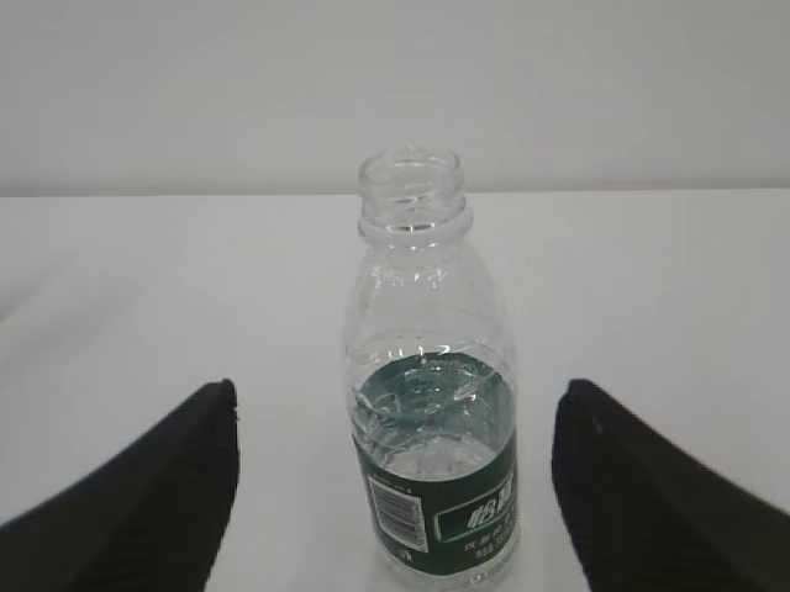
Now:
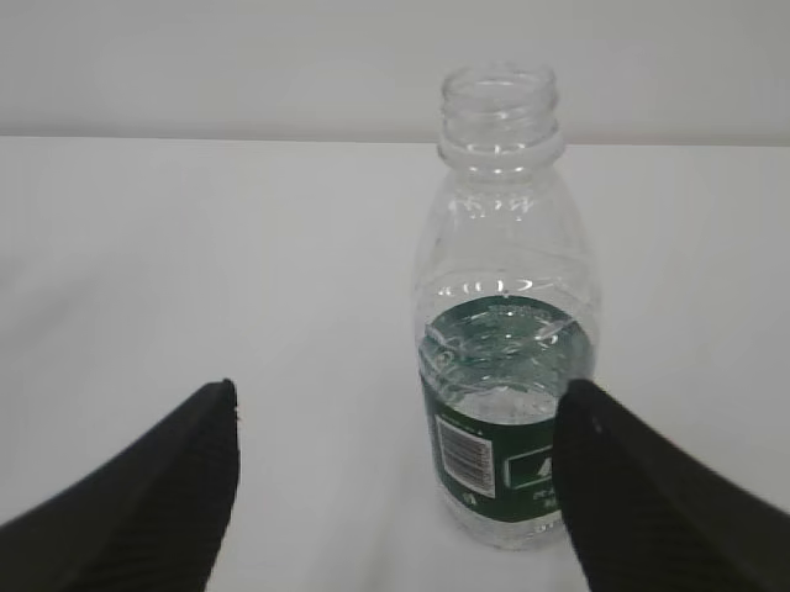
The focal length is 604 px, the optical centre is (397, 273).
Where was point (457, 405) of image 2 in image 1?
[388, 465]
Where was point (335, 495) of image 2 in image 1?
[275, 560]
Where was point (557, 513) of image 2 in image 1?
[492, 561]
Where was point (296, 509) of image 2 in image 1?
[237, 578]
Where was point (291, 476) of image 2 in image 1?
[231, 544]
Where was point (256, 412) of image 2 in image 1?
hidden
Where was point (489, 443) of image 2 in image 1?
[418, 500]
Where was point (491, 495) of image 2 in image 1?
[425, 550]
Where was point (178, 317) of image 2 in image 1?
[113, 384]
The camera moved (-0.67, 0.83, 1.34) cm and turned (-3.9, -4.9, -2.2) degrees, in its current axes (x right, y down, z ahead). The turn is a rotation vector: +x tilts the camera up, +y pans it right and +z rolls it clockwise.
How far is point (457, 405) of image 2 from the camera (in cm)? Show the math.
Match in image 1: (388, 465)
Lens distortion: small
With the camera's turn undone = (388, 465) rotated by (3.9, 4.9, 2.2) degrees = (433, 421)
Disparity in x = 433 - 457 = -24 px
Pixels from centre = 433 - 397 = 36 px
Depth = (focal length * move right - pixels from centre * move ahead) / disparity = (604 * (-0.67) - 36 * 1.34) / (-24) = (-404.68 - 48.24) / (-24) = -452.92 / (-24) = 18.9 cm
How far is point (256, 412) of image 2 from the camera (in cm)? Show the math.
Match in image 1: hidden, so can't triangulate
Depth ~ 29.7 cm
